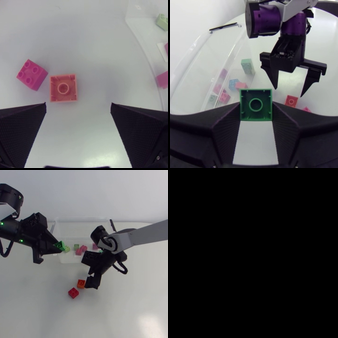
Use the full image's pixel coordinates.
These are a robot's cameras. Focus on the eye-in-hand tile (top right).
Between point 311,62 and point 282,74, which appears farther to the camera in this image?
point 282,74

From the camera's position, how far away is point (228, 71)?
0.595 ft

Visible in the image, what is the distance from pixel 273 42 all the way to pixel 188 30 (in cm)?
52.9

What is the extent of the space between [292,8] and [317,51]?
0.29 meters

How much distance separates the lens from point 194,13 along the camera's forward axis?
20.08 inches

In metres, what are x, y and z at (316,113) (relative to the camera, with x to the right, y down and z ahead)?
(0.171, 0.084, 0.246)

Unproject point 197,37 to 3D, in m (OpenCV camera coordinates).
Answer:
(-0.385, -0.308, 0.595)

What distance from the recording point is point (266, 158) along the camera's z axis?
0.22m

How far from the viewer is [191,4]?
1.496 ft

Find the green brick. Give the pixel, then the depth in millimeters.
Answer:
(256,104), 103 millimeters

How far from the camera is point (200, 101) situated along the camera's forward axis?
0.32 m

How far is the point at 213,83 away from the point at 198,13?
2.288 ft

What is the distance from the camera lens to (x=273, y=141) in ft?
0.80

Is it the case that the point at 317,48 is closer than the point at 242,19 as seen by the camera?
Yes

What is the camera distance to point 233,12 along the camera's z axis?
36.04 inches

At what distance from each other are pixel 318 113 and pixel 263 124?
0.16 meters

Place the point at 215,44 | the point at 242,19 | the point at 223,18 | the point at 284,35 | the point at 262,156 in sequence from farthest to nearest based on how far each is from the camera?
the point at 223,18, the point at 242,19, the point at 215,44, the point at 262,156, the point at 284,35

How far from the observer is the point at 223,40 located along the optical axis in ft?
1.04
